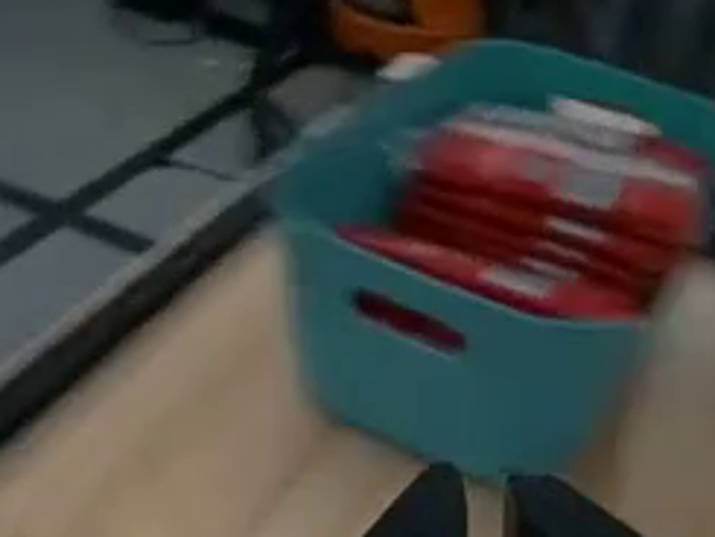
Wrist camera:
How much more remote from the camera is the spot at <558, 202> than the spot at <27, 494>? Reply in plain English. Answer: It's 3.3 inches farther away.
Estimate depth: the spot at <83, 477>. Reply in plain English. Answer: Estimated at 17.5 inches.
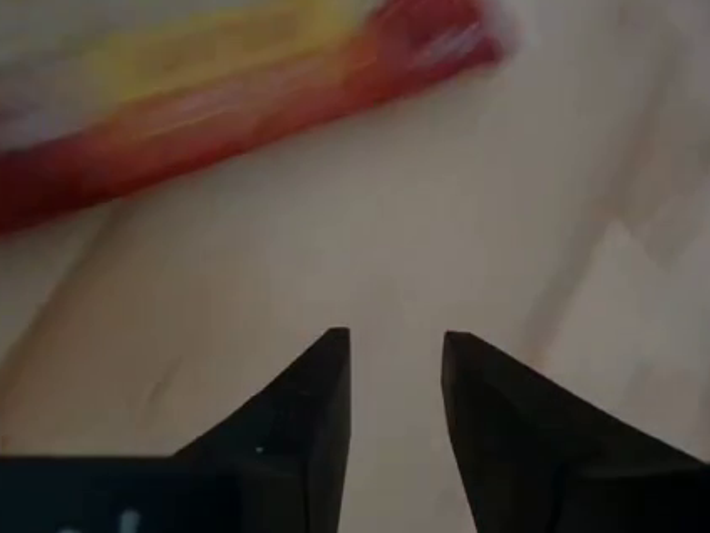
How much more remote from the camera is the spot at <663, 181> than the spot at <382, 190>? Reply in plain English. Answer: It's 2.4 inches farther away.
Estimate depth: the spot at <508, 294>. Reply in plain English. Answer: Estimated at 7.0 inches.
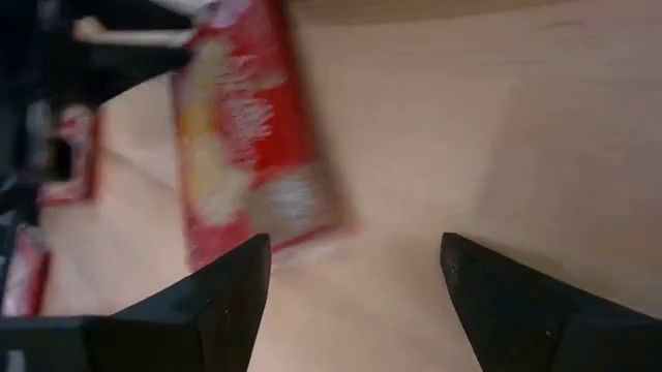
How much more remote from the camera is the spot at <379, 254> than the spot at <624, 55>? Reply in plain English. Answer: It's 1.6 inches farther away.
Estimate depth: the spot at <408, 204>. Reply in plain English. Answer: Estimated at 5.0 inches.
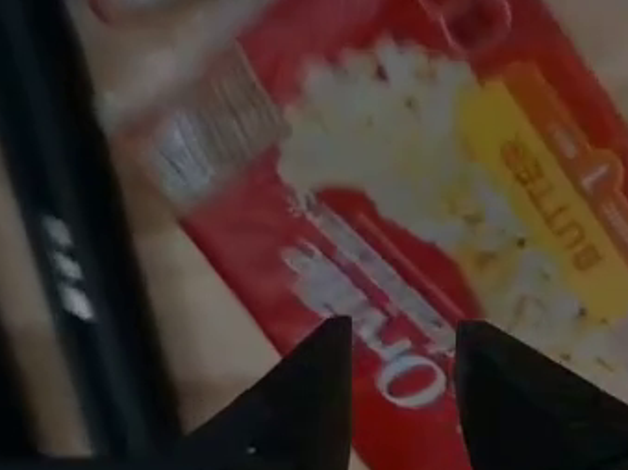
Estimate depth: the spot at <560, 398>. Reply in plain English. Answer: Estimated at 2.8 inches.
